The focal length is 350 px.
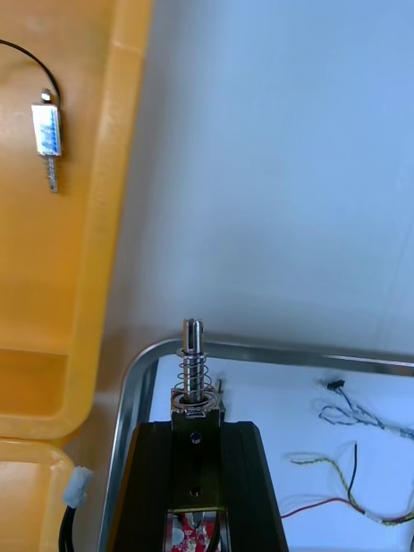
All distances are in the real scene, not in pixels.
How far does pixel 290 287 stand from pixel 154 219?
0.12m

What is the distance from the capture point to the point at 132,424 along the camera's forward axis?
265 millimetres

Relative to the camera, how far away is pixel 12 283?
241 millimetres

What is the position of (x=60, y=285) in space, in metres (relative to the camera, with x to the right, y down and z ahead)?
(-0.104, 0.007, 0.247)

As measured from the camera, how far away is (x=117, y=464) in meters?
0.26

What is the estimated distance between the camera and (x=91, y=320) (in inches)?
7.52

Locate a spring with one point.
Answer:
(194,369)

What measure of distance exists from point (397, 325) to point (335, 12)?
9.79 inches

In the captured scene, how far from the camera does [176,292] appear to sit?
0.27m

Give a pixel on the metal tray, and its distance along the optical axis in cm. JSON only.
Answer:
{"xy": [261, 352], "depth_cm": 28.6}

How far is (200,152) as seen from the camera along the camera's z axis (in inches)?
9.56

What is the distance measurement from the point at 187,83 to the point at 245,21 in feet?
0.18

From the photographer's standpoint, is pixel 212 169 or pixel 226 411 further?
pixel 226 411

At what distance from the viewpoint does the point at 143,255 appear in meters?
0.25

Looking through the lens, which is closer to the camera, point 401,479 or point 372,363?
point 372,363

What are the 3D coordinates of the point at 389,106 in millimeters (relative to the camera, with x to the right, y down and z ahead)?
(135, -126, 258)

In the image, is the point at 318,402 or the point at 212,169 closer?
the point at 212,169

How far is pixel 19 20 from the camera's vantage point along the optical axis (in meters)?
0.20

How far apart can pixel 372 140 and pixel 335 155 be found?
3.1cm
